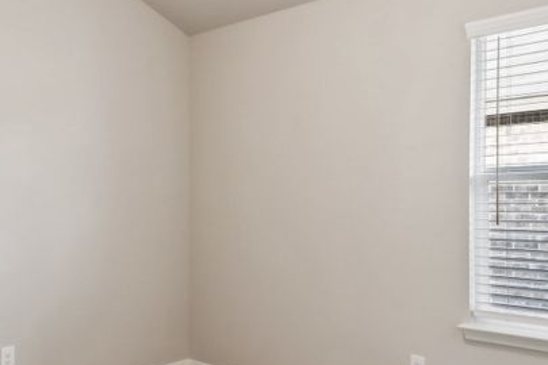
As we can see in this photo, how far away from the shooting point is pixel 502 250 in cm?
283

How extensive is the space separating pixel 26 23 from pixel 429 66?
82.1 inches

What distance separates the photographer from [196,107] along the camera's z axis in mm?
4143

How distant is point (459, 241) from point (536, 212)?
1.17 ft

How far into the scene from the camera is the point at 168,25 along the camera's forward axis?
13.3 feet

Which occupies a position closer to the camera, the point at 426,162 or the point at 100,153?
the point at 426,162

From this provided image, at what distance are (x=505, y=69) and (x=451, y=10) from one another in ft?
1.26

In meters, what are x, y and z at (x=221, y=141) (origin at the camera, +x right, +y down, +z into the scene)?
(-0.34, -0.26, 3.99)

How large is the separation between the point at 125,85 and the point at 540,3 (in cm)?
230

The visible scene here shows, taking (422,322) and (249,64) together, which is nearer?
(422,322)

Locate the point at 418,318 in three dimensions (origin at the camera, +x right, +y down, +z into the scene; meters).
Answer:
(0.70, 0.66, 3.05)

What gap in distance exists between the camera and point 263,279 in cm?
375

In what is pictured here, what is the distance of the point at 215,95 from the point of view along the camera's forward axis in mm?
4025

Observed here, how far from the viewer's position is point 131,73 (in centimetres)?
382

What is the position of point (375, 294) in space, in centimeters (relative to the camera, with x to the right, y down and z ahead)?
(52, 58, 322)

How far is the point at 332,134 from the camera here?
3.41m

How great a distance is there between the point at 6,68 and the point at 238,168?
4.73 feet

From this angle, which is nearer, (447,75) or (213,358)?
(447,75)

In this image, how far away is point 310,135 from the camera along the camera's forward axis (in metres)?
3.51

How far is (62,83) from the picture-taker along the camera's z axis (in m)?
3.45

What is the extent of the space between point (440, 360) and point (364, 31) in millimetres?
1685
